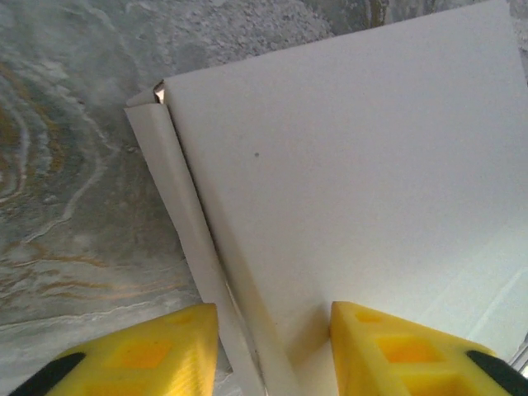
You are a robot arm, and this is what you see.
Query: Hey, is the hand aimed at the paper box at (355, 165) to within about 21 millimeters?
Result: nope
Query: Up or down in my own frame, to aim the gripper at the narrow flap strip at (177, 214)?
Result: up
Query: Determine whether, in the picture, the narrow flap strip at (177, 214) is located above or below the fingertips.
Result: above
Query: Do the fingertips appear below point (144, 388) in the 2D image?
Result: nope
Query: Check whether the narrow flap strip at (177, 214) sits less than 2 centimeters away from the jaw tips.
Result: nope
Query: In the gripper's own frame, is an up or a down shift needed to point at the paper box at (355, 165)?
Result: up
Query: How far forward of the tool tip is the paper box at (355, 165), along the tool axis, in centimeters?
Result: 3.9
